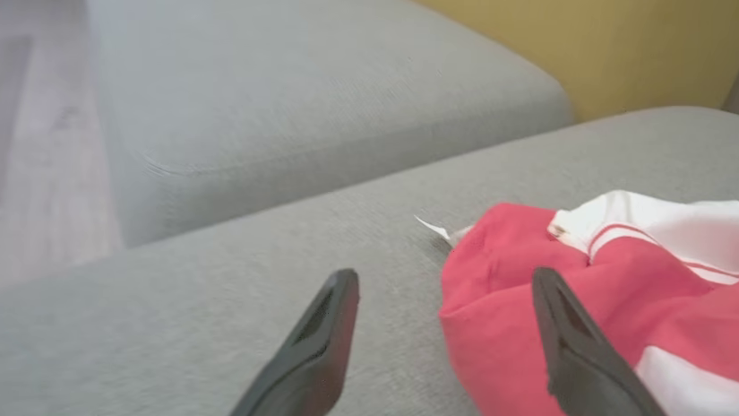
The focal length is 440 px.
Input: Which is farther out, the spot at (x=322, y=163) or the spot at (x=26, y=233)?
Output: the spot at (x=26, y=233)
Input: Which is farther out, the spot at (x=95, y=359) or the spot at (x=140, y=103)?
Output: the spot at (x=140, y=103)
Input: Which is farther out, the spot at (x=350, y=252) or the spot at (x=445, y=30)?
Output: the spot at (x=445, y=30)
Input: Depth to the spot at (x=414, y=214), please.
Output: 29.5cm
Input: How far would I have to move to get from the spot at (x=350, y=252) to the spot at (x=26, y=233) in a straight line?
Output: 88.5cm
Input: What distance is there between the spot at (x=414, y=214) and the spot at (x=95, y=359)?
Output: 18.7cm
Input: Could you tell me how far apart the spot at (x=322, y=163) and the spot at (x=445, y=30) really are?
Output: 42.0cm
